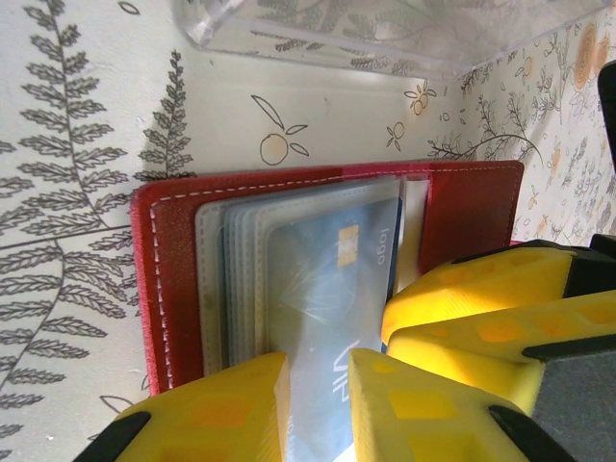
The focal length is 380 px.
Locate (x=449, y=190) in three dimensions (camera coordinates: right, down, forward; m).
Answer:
(0.054, -0.016, 0.145)

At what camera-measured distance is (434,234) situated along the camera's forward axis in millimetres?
145

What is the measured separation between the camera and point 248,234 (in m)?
0.080

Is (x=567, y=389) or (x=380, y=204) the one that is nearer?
(x=567, y=389)

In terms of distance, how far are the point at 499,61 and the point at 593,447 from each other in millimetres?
149

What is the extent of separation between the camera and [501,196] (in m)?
0.177

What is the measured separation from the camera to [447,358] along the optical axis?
9.0 cm

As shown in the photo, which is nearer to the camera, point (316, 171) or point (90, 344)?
point (90, 344)

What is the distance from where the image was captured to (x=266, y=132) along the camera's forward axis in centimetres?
9.1

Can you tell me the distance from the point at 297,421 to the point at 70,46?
0.105 m

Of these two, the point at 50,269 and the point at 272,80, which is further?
the point at 272,80

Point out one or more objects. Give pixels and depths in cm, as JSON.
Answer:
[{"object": "blue card", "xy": [328, 274], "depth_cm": 10.0}]

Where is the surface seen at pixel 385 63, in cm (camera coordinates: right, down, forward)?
(2.2, -5.1, 11.2)

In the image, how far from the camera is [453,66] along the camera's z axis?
0.138 m

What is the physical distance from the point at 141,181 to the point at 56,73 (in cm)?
2.2

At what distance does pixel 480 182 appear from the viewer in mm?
159

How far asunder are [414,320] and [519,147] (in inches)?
5.25

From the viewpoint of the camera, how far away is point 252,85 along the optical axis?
8.5 centimetres
